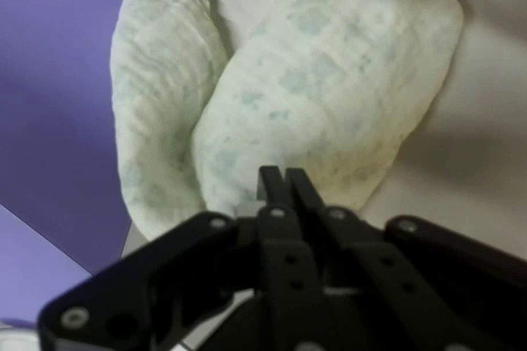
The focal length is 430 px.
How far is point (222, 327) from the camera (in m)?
0.09
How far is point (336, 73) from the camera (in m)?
0.21
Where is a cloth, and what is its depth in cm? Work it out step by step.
Location: (329, 82)
Edges: (113, 103), (452, 55)
Size in pixels = √((452 - 113)² + (103 - 55)²) = 342 px
Physical size ≈ 18.1 cm
Distance from the camera = focal length · physical size / size in pixels = 430 · 18.1 / 342 = 22.8 cm
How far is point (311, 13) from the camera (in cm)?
21.4
